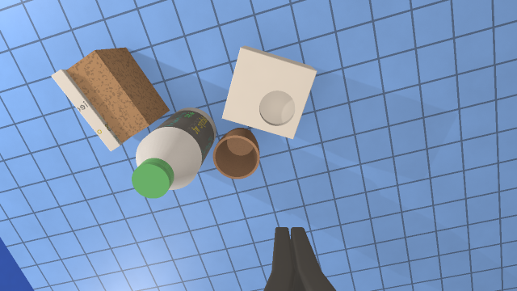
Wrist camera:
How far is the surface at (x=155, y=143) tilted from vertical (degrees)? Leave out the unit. 30
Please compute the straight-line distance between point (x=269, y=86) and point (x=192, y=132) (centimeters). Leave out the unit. 9
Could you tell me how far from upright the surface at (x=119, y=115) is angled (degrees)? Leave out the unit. 90
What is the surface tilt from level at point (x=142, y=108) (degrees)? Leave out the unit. 89
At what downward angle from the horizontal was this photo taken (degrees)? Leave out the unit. 70
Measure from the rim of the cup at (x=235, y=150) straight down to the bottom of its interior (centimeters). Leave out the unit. 5
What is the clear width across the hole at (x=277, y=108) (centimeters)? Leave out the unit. 4
